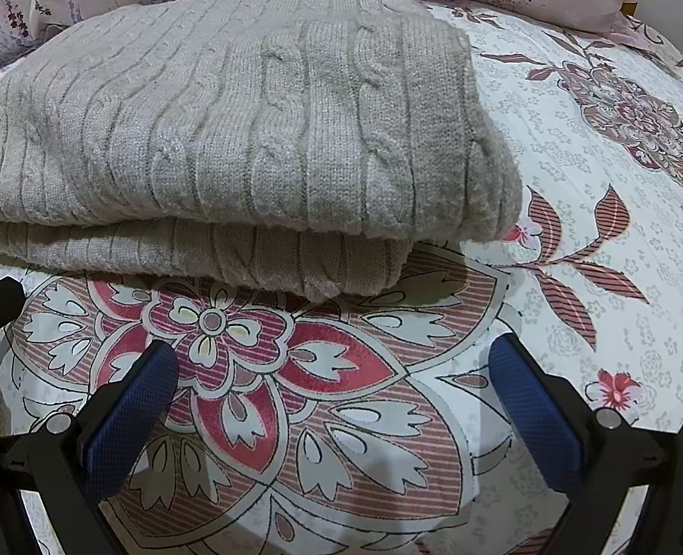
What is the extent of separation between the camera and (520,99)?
179 mm

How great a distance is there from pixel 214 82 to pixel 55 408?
0.398 ft

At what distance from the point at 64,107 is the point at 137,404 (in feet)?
0.320

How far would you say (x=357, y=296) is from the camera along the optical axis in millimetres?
121

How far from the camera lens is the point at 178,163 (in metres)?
0.087

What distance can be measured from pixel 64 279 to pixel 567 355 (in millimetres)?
188

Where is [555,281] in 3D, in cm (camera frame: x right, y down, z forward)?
(7.9, 0.3, 12.3)

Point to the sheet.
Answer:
(638,205)

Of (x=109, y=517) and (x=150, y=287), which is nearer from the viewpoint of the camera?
(x=109, y=517)

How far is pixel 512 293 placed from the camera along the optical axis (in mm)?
120

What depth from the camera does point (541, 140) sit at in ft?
0.530

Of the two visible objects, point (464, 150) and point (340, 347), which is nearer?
point (464, 150)

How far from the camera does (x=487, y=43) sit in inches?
8.39

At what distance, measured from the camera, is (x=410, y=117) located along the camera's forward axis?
82 millimetres

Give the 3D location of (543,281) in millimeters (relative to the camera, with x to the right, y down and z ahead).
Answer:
(74, 3, 122)

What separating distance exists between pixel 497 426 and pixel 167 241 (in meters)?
0.116

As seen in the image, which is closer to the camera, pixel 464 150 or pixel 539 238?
pixel 464 150

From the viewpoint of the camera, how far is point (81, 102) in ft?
0.295
